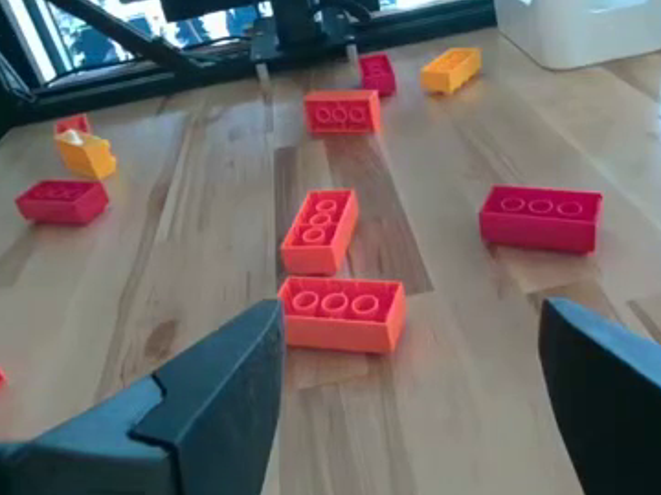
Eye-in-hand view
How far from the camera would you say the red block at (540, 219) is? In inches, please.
13
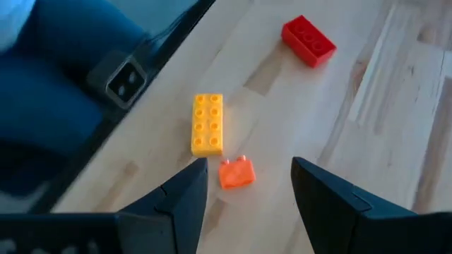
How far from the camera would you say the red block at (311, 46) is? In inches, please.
11
